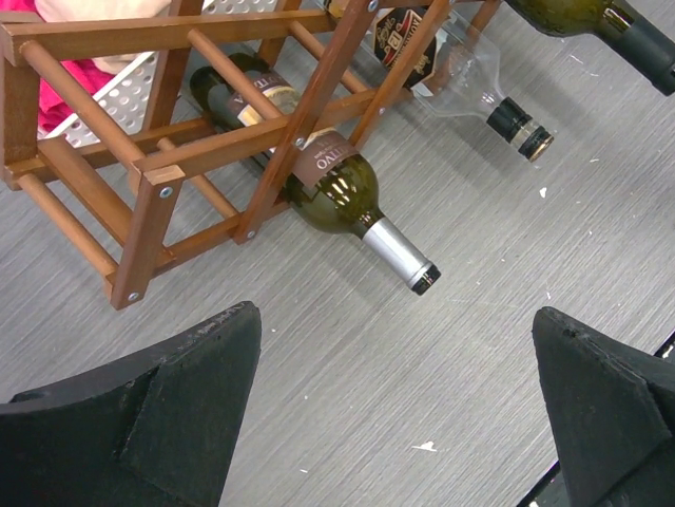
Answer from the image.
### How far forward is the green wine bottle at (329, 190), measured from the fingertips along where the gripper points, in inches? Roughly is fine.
Still 7 in.

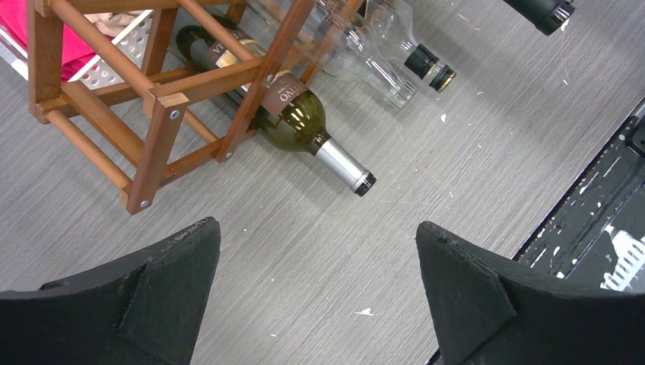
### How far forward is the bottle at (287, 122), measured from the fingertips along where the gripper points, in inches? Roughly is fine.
Still 7 in.

